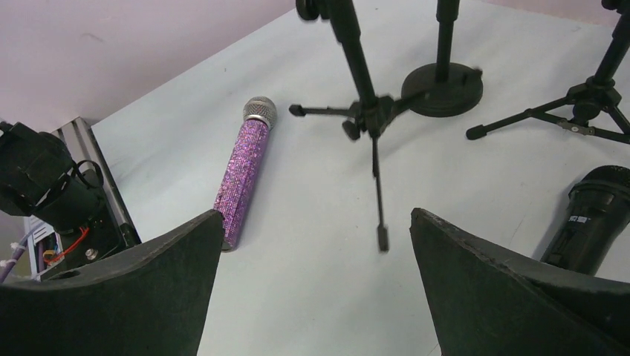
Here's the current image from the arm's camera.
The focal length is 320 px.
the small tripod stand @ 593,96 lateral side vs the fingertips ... Right.
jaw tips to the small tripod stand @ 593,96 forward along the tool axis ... 18cm.
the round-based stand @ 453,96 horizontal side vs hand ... Right.
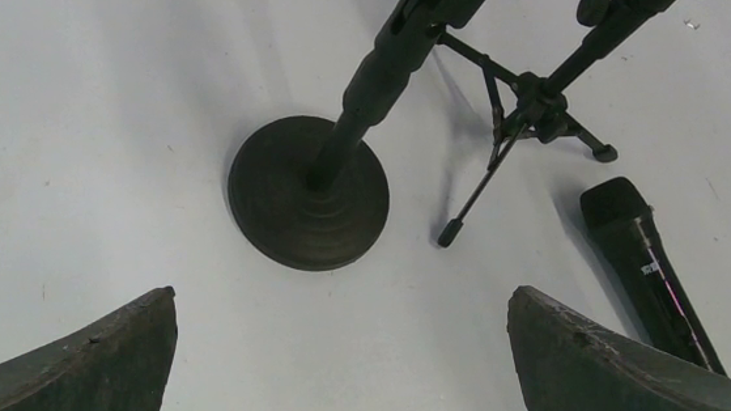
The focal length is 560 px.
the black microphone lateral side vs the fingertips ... Right.
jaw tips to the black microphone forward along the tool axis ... 20cm.
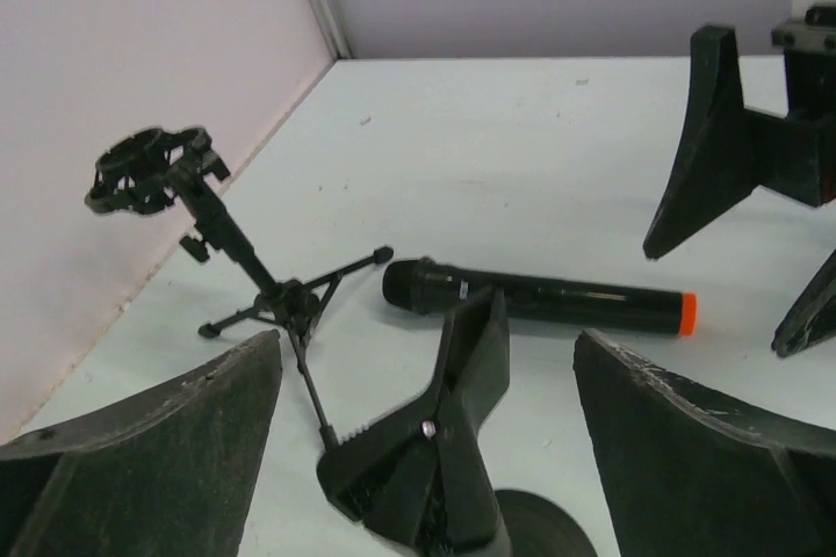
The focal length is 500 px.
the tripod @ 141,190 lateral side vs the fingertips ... Left.
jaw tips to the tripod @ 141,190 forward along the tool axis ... 17cm.
